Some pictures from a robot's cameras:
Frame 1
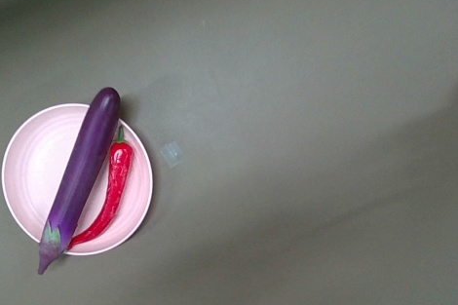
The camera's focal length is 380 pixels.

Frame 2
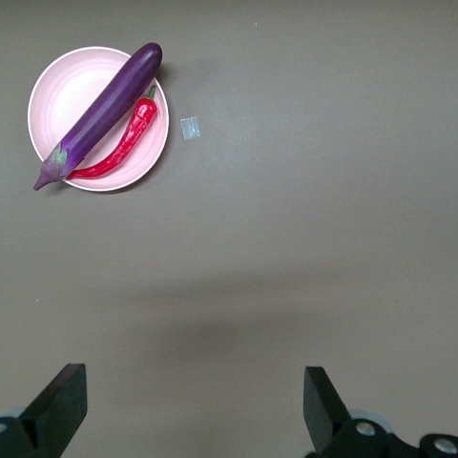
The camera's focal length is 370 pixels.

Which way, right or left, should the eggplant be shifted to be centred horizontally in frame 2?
Right.

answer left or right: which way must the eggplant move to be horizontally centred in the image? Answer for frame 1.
Right.

